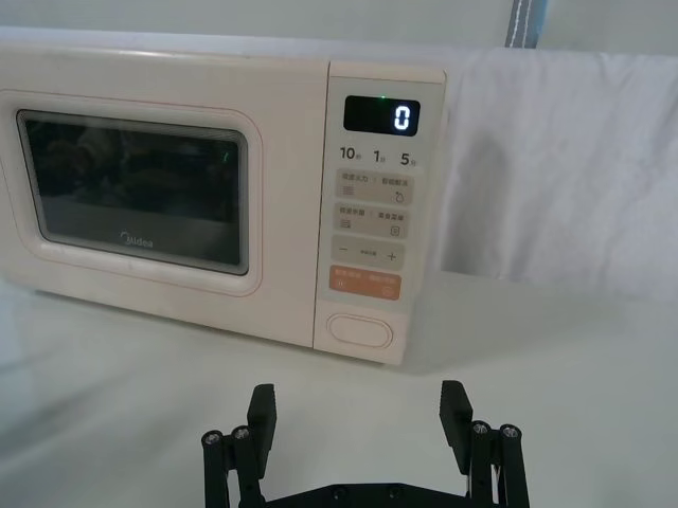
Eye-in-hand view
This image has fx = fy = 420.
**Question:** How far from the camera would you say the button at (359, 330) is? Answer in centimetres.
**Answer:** about 36.1 cm

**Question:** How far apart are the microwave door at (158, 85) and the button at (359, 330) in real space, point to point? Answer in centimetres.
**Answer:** about 25.7 cm

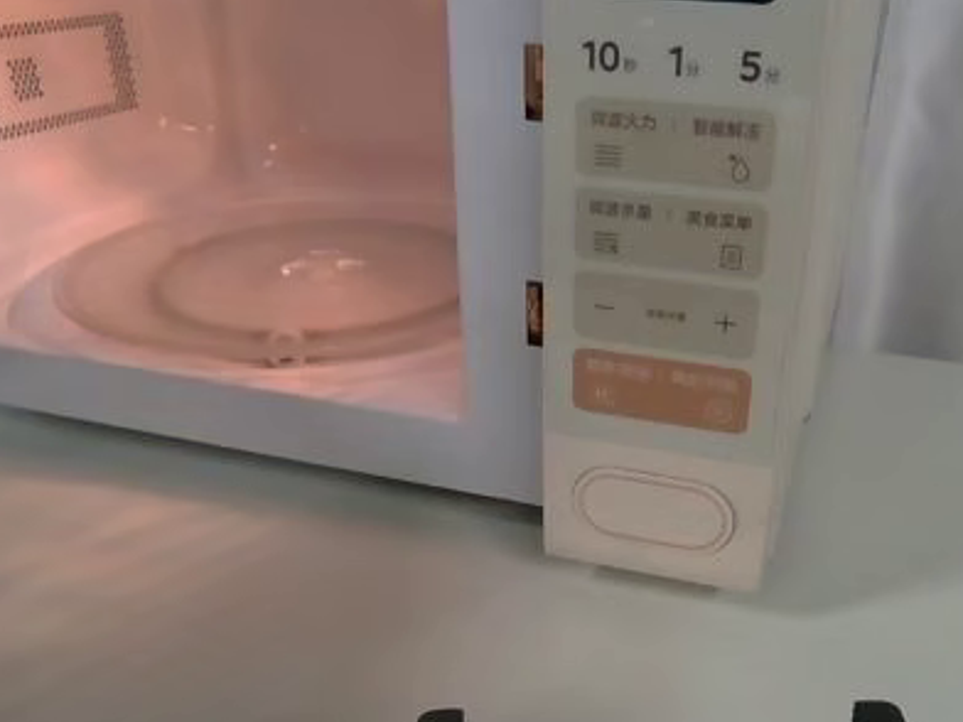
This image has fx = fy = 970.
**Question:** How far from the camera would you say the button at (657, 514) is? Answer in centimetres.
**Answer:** about 34.0 cm

